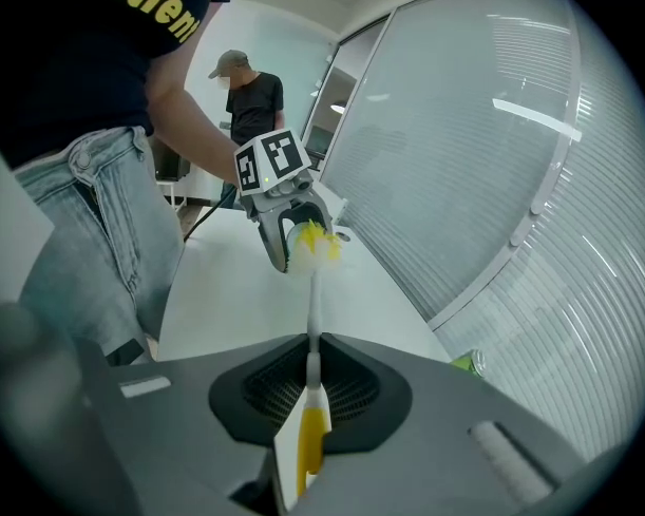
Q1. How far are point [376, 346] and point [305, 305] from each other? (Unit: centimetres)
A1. 24.7 cm

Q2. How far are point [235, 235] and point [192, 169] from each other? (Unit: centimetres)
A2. 195.5 cm

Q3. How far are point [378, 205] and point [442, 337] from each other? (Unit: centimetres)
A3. 56.7 cm

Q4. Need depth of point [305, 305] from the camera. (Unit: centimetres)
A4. 31.3 cm

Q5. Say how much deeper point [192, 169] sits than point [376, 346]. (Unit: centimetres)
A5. 133.2 cm

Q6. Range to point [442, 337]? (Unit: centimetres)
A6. 40.6 cm

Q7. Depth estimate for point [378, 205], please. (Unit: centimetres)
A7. 66.9 cm

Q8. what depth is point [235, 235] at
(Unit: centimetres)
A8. 38.7 cm

